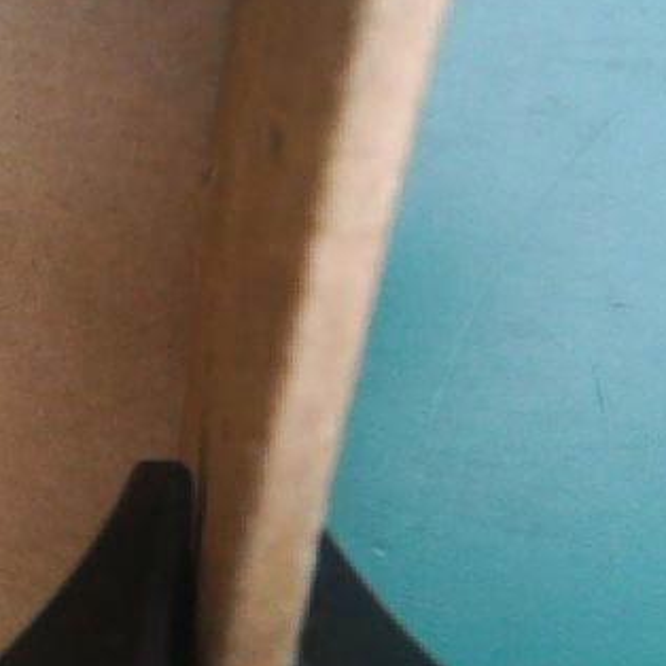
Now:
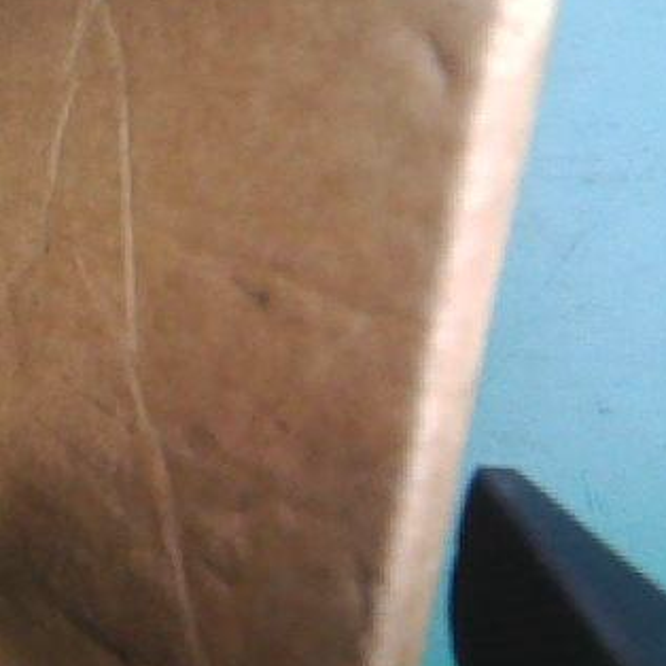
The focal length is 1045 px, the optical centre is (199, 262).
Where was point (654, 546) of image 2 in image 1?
[663, 444]
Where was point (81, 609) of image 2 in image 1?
moved
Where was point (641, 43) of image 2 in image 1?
out of view
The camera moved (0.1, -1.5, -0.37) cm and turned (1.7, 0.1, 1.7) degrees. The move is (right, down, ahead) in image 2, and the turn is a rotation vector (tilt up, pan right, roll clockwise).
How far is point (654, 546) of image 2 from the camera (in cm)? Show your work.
In image 1: (663, 444)
Lens distortion: small
Corrected for the turn = (663, 444) rotated by (-1.7, -0.1, -1.7) degrees = (669, 462)
Disparity in y = 462 - 546 = -84 px
Pixels from centre = 462 - 262 = 200 px
Depth = (focal length * move down - pixels from centre * move ahead) / disparity = (1045 * (-1.5) - 200 * (-0.37)) / (-84) = (-1567.5 - (-74)) / (-84) = -1493.5 / (-84) = 17.8 cm
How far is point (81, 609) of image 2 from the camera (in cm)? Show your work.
In image 1: it moved, so can't triangulate
Depth by eye: about 11.4 cm
